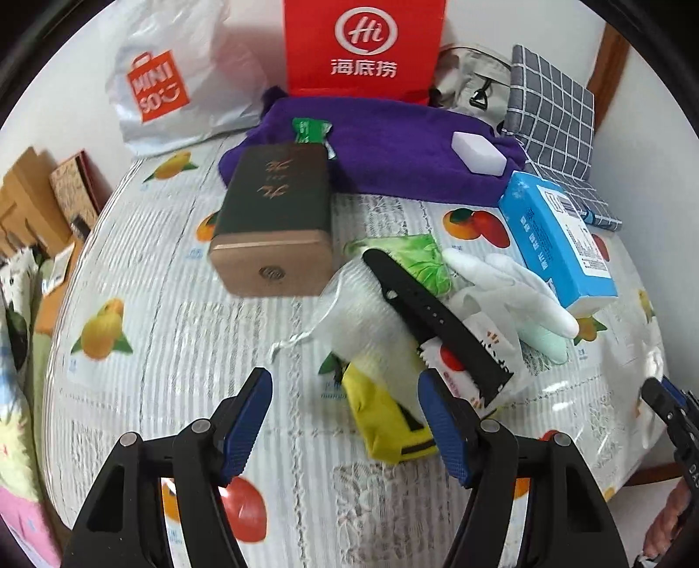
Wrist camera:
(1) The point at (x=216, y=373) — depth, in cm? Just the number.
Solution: 16.9
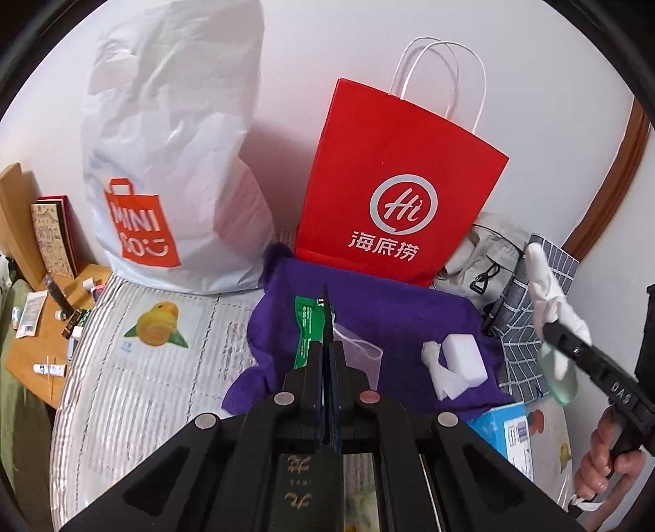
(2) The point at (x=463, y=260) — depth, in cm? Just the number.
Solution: 37.1
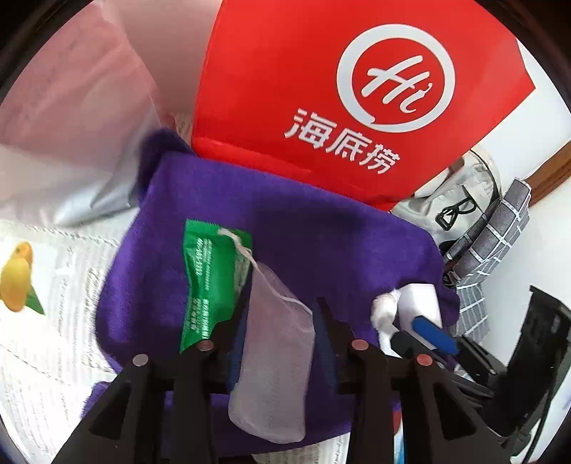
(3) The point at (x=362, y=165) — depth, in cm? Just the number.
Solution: 16.5
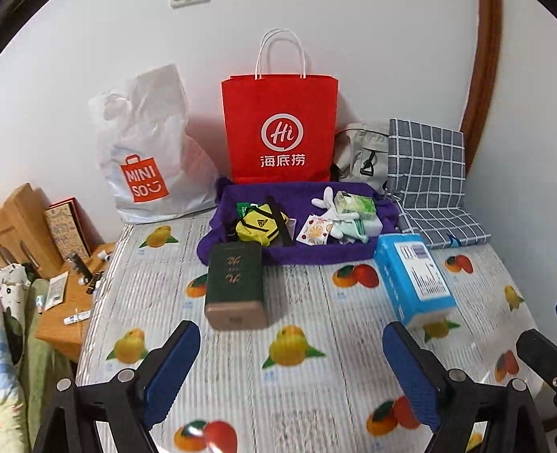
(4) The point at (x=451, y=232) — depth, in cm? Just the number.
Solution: 45.2
